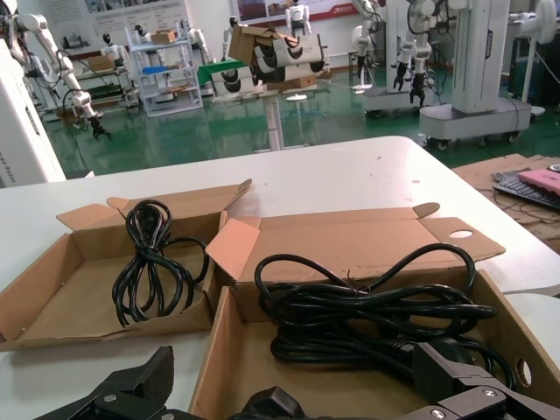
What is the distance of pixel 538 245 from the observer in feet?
1.368

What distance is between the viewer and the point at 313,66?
1.736 m

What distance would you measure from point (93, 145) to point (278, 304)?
441.8 centimetres

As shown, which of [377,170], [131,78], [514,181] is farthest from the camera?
[131,78]

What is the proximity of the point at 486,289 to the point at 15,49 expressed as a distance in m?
2.621

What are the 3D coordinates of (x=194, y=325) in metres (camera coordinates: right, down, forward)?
(-0.090, 0.118, 0.353)

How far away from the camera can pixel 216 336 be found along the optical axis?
0.971 feet

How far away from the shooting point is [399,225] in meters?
0.471

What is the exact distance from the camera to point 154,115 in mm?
4994

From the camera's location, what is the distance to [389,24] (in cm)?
289.3

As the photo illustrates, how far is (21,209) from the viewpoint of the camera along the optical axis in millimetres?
761

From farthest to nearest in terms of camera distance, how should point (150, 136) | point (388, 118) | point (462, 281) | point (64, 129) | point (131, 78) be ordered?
point (131, 78), point (64, 129), point (150, 136), point (388, 118), point (462, 281)

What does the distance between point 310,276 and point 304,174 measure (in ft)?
1.248

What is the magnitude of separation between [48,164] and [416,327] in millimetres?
2312

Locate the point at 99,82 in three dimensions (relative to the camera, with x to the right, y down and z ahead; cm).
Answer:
(-277.0, -196.4, 515.7)

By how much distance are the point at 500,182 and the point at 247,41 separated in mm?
1328

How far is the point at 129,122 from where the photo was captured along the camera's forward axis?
15.946 feet

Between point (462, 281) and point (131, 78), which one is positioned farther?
point (131, 78)

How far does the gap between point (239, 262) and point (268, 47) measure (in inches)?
61.53

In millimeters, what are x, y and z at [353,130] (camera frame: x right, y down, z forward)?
(645, -725, 3063)

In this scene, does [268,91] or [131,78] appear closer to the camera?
[268,91]

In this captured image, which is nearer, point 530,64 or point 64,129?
point 530,64

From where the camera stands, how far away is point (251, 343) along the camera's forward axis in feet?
1.140
